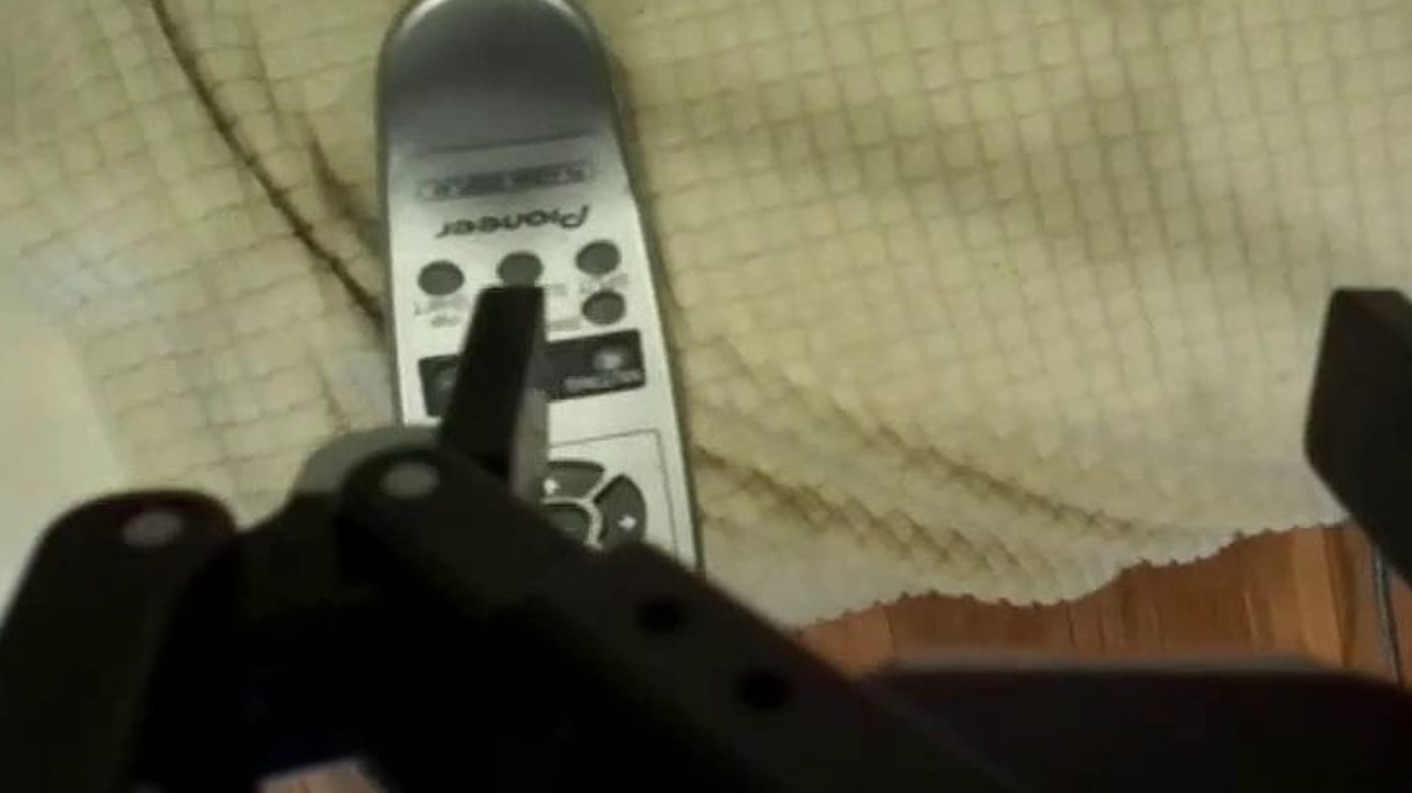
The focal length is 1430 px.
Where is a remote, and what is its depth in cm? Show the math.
Pixel: (496, 110)
Opposite edges: (391, 300), (657, 258)
Size in pixels = √((657 - 391)² + (300 - 258)²) = 269 px
Real size ≈ 4.1 cm
Distance = focal length × real size / size in pixels = 1430 × 4.1 / 269 = 21.8 cm
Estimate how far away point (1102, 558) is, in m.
0.30
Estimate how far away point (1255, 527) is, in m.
0.29
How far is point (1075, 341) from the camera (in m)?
0.25
